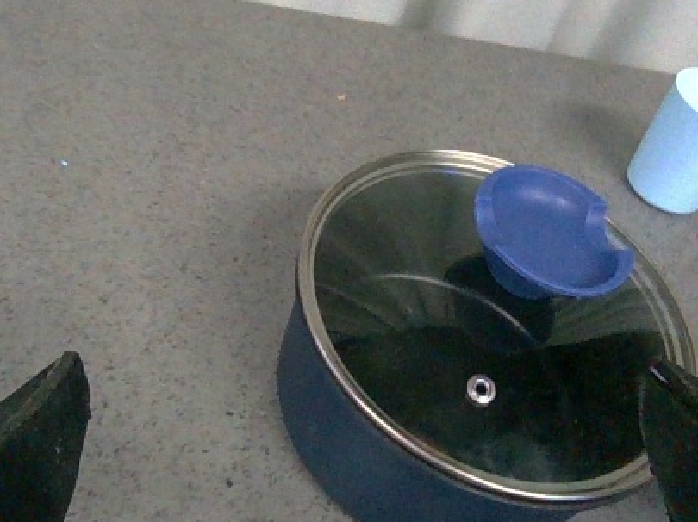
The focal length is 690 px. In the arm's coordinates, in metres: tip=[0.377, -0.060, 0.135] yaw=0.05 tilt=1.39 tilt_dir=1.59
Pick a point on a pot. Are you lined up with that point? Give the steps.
Pot: at (414, 478)
Spot straight below the gripper: below the image
Offset right in the image ≈ 0.061 m
Offset up in the image ≈ 0.063 m
Image right, in the arm's axes = (cos(yaw), sin(yaw)) = (cos(0.05), sin(0.05)) = (0.999, 0.050)
Image up, in the arm's axes = (-sin(yaw), cos(yaw)) = (-0.050, 0.999)
Move = offset right × image right + offset up × image up = 0.061 × (0.999, 0.050) + 0.063 × (-0.050, 0.999) = (0.058, 0.066) m
Goal = tip + move = (0.377, -0.060) + (0.058, 0.066) = (0.435, 0.006) m
Distance to move = √(0.058² + 0.066²) = 0.088 m
Lined up (within 0.02 m)? 0.088 ≥ 0.02, so no
